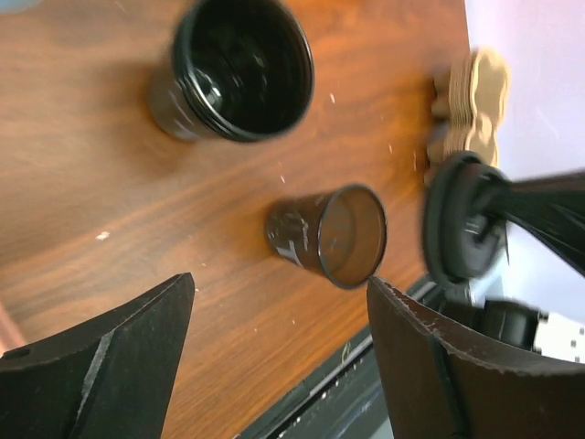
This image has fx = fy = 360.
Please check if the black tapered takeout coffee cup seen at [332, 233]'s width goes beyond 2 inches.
yes
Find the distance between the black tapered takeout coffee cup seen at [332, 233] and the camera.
0.337 metres
